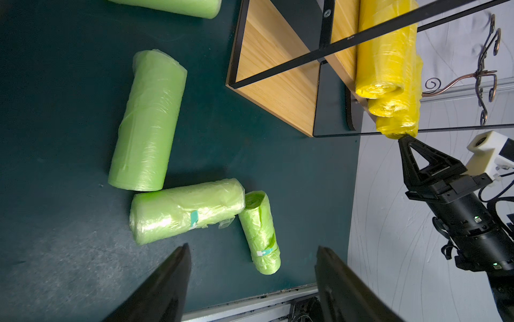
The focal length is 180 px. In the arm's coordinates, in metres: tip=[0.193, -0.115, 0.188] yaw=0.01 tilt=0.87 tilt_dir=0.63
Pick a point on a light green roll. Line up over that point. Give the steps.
Light green roll: at (170, 211)
Spot straight below the gripper: (165, 204)
Error right in the image ≈ 0.004 m
Error up in the image ≈ -0.008 m
Image right, in the arm's axes = (cos(yaw), sin(yaw)) = (cos(0.01), sin(0.01)) = (1.000, 0.010)
Image up, in the arm's axes = (-sin(yaw), cos(yaw)) = (-0.010, 1.000)
Move = error right · image right + error up · image up = 0.004 · (1.000, 0.010) + (-0.008) · (-0.010, 1.000) = (0.004, -0.008) m
New position = tip + move = (0.193, -0.115) + (0.004, -0.008) = (0.197, -0.123) m
Length of the move = √(0.004² + (-0.008)²) = 0.009 m
Lined up before the move (within 0.02 m)? 0.009 < 0.02, so yes
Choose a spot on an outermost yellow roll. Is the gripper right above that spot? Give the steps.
Outermost yellow roll: at (382, 54)
Spot straight below the gripper: (165, 204)
Error right in the image ≈ 0.165 m
Error up in the image ≈ 0.149 m
Image right, in the arm's axes = (cos(yaw), sin(yaw)) = (cos(0.01), sin(0.01)) = (1.000, 0.010)
Image up, in the arm's axes = (-sin(yaw), cos(yaw)) = (-0.010, 1.000)
Move = error right · image right + error up · image up = 0.165 · (1.000, 0.010) + 0.149 · (-0.010, 1.000) = (0.164, 0.151) m
New position = tip + move = (0.193, -0.115) + (0.164, 0.151) = (0.357, 0.036) m
Length of the move = √(0.164² + 0.151²) = 0.223 m
Lined up (within 0.02 m)? 0.223 ≥ 0.02, so no
